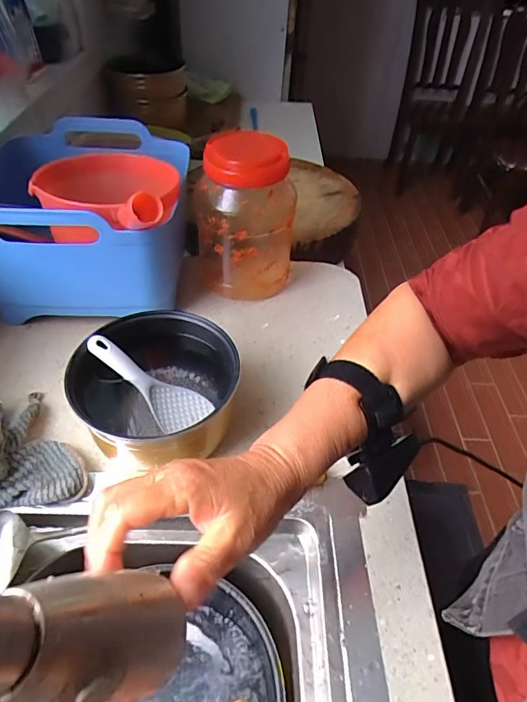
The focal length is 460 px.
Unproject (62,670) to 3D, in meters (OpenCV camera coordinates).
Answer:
(-0.066, 0.105, 0.150)

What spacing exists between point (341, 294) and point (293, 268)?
9.9cm

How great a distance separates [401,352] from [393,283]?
220.6cm

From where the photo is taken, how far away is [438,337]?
0.371 metres

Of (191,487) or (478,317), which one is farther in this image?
(478,317)

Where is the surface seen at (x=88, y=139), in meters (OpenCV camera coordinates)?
(-0.305, -0.369, 0.796)

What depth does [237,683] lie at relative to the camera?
51.8cm

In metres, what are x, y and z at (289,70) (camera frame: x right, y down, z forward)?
(0.086, -0.921, 1.500)

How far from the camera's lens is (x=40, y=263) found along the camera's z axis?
593mm

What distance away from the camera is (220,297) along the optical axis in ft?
2.441

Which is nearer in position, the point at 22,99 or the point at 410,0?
the point at 22,99

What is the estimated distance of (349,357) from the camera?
36.6 cm

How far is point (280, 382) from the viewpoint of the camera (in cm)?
63.4

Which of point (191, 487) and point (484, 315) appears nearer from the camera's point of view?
point (191, 487)

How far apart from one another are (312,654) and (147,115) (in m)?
1.325

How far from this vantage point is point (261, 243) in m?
0.673

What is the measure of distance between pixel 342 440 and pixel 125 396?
0.311m

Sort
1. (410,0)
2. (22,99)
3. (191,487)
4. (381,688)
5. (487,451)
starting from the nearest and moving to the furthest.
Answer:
(191,487) < (381,688) < (22,99) < (487,451) < (410,0)

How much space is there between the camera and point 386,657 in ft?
1.344

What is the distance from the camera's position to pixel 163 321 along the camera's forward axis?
22.22 inches

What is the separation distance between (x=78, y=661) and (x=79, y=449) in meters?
0.418

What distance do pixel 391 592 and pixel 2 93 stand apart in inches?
41.29

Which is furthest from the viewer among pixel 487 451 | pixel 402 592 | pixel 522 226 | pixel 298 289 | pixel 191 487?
pixel 487 451
